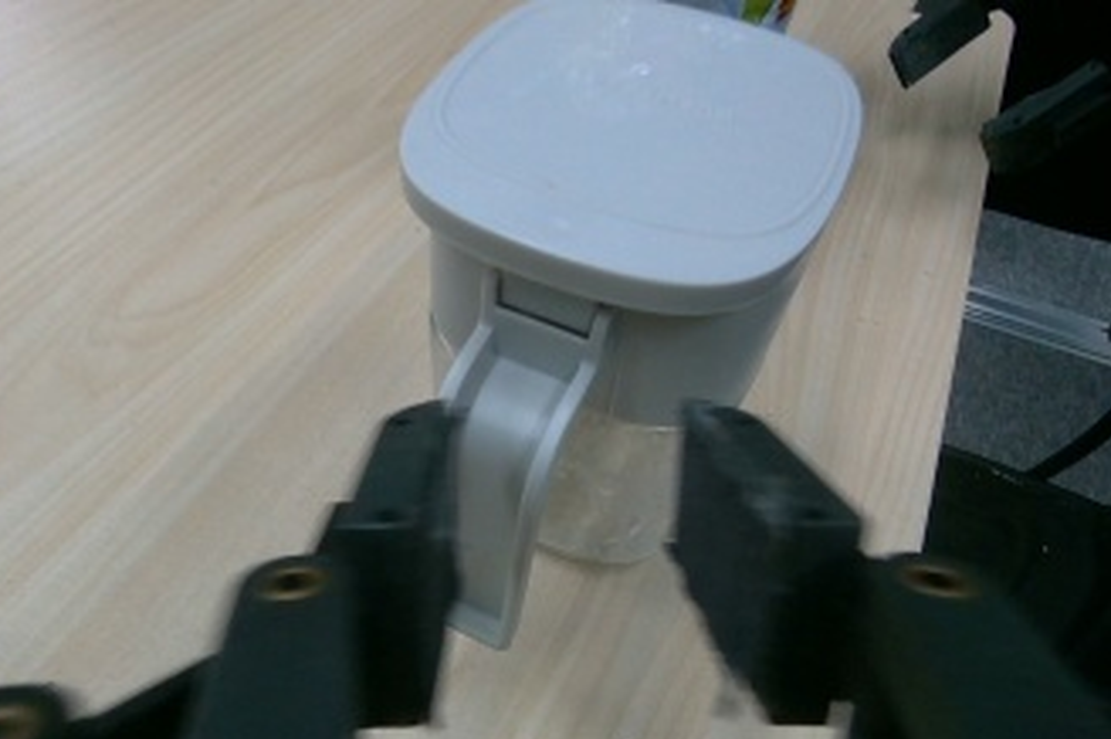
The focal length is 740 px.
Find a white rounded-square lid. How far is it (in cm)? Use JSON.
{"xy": [631, 144], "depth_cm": 12.5}
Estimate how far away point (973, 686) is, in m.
0.056
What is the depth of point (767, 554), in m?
0.075
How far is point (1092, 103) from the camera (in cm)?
25.6
